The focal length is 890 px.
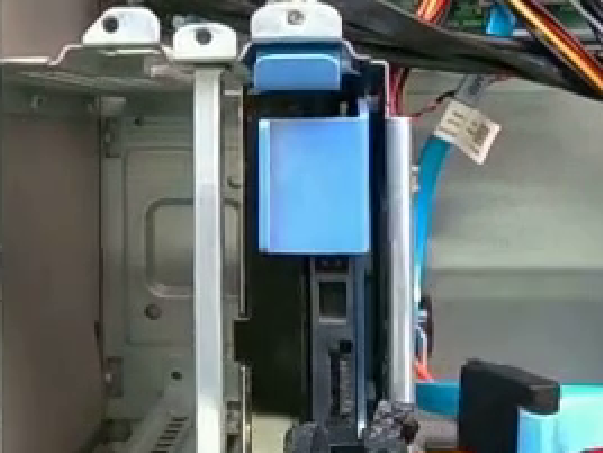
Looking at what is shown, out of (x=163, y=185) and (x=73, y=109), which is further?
(x=163, y=185)

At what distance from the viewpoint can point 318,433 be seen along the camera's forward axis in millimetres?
174

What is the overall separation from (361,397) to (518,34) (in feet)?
0.450

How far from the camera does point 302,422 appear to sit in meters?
0.182

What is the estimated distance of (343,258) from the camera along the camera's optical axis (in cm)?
17.9

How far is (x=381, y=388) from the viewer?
0.610 feet

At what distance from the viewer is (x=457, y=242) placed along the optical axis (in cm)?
33.1

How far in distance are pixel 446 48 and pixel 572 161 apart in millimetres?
103

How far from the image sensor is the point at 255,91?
0.569 ft

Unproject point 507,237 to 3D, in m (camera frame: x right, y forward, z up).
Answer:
(0.075, 0.330, -0.004)

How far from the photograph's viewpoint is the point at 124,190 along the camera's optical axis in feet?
1.078

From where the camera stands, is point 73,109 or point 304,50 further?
point 73,109

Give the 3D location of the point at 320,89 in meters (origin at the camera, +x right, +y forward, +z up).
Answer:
(0.004, 0.170, 0.027)

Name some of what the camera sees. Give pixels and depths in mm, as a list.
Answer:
- disk [311,219]: 173 mm

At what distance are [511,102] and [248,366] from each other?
0.597 feet

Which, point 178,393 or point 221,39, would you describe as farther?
point 178,393

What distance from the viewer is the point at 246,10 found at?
247 mm

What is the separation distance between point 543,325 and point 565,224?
3.8cm
